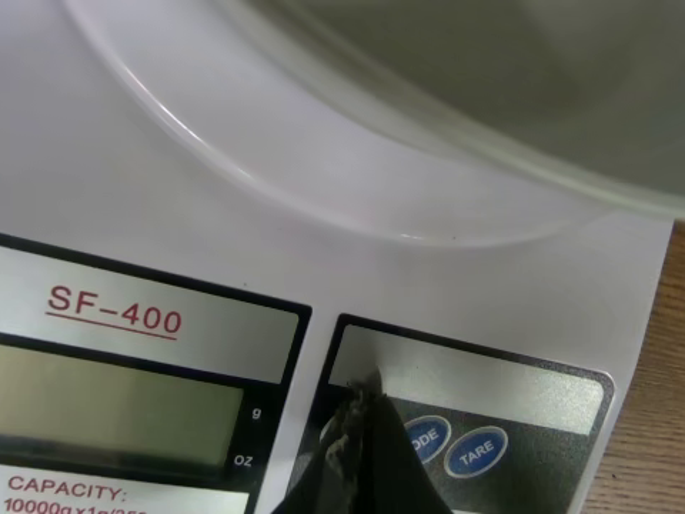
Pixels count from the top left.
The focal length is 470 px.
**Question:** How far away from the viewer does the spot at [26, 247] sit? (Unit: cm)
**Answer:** The depth is 8.4 centimeters.

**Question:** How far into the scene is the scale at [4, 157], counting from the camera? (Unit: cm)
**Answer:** Depth: 8.1 centimeters.

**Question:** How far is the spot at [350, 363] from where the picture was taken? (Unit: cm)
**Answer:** Looks like 9.5 centimeters.

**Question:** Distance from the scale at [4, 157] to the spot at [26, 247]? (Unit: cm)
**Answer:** Straight line: 1.5 centimeters.

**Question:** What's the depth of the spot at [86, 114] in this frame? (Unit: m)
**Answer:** 0.082 meters.

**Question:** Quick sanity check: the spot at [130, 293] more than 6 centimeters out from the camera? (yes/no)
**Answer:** yes

